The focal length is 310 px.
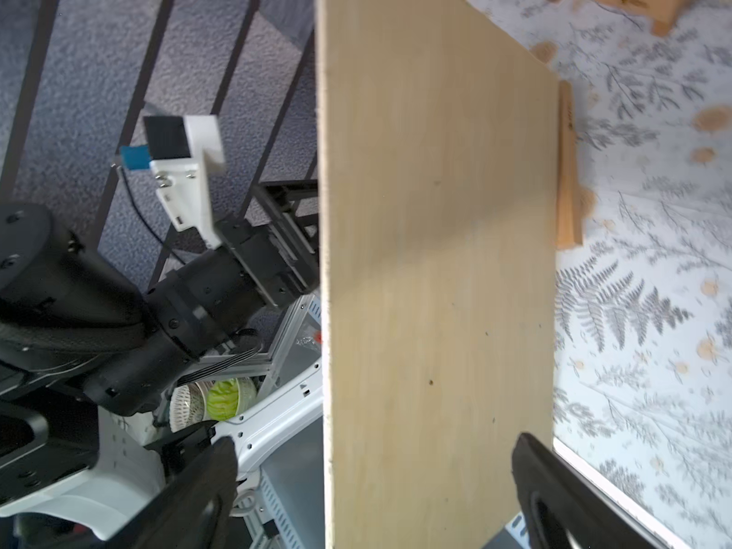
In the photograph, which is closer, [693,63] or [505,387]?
[505,387]

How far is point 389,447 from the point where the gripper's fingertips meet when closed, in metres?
0.126

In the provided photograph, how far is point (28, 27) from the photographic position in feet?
1.031

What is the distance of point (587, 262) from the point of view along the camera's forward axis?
1.218 feet

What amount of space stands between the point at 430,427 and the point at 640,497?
0.903 ft

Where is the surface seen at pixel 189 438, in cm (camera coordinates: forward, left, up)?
(37.9, 21.5, -18.8)

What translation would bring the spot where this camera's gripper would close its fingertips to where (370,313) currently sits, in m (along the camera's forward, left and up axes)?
(0.100, -0.001, 0.028)

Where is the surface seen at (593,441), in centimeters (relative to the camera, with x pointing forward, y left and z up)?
(34.3, -25.9, -17.7)

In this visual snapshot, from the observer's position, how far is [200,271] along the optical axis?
20.2cm

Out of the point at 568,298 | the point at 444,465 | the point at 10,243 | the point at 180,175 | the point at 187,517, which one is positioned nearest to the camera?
the point at 187,517

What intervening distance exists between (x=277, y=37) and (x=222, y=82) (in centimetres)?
10.5

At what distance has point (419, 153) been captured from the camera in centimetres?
21.7

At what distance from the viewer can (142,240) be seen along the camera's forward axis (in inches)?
18.36

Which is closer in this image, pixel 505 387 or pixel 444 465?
pixel 444 465

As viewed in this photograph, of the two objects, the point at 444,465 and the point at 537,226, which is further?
the point at 537,226

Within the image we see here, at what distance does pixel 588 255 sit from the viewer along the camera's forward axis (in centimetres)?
37.1

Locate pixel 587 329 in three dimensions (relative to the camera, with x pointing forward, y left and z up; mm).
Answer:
(361, -265, -61)

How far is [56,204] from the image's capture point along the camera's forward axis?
1.279 ft

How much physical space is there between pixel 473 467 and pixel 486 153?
0.255 metres

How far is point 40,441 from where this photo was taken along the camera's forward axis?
0.552 ft

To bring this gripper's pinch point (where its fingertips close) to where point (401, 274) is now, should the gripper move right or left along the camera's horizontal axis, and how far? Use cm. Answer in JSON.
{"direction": "right", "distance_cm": 2.3}

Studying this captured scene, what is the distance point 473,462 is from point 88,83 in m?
0.549

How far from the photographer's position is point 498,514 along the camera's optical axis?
0.291m

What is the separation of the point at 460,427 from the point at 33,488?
0.284 meters

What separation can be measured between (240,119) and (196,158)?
30.4cm

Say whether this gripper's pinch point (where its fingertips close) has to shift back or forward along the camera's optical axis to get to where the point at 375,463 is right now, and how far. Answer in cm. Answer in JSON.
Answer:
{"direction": "forward", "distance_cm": 10.5}

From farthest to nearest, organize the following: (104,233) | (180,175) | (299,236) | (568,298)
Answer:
(104,233)
(568,298)
(180,175)
(299,236)
